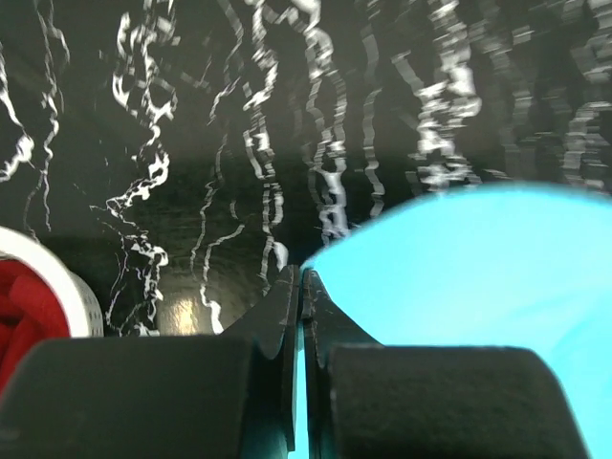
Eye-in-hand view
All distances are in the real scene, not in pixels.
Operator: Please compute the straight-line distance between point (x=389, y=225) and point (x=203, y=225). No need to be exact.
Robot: approximately 160 millimeters
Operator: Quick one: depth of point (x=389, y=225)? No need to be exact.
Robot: approximately 328 millimeters
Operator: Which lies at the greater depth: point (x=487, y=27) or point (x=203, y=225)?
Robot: point (x=487, y=27)
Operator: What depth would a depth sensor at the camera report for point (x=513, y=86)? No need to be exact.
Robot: approximately 360 millimeters
